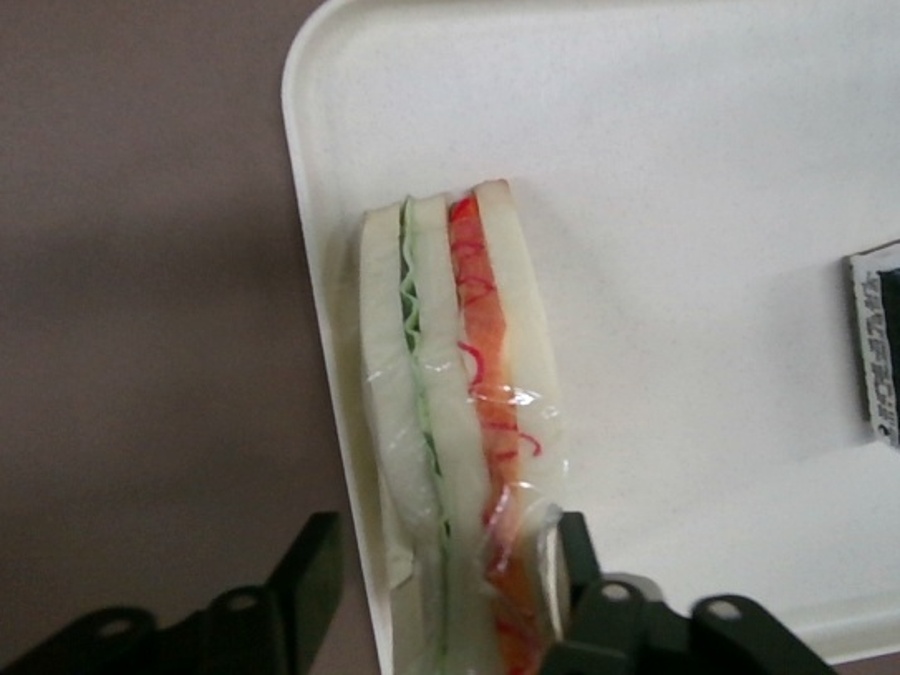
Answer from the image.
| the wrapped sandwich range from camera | 15 cm |
